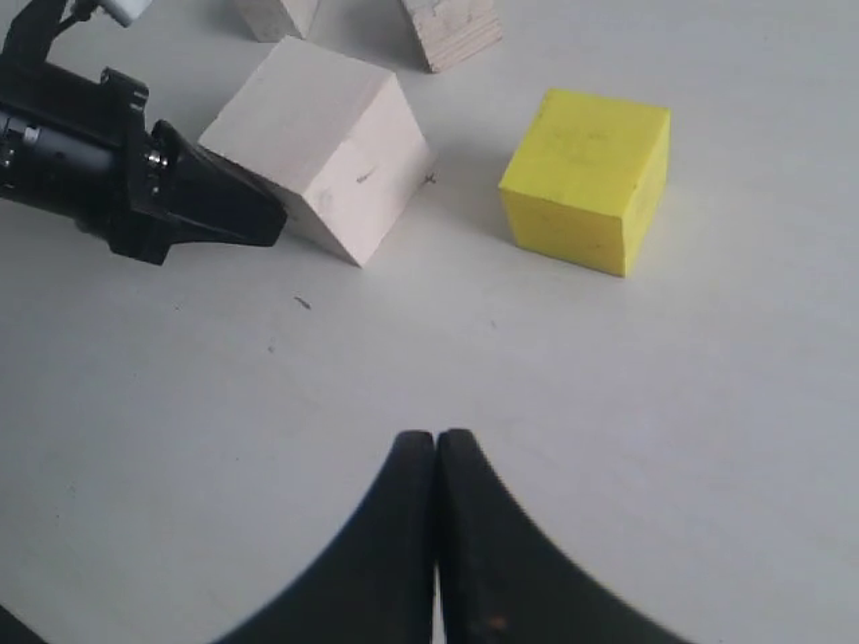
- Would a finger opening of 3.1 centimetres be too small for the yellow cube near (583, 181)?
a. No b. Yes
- b
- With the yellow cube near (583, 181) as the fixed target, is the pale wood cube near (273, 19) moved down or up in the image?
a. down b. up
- a
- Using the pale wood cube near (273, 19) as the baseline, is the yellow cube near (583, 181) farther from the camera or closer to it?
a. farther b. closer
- b
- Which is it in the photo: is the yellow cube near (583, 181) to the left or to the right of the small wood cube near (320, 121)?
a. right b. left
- a
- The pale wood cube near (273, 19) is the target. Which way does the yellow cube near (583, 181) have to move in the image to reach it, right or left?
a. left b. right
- a
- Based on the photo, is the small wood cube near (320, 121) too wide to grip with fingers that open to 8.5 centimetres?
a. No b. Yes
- b
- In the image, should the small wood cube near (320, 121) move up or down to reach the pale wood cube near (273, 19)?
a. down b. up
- b
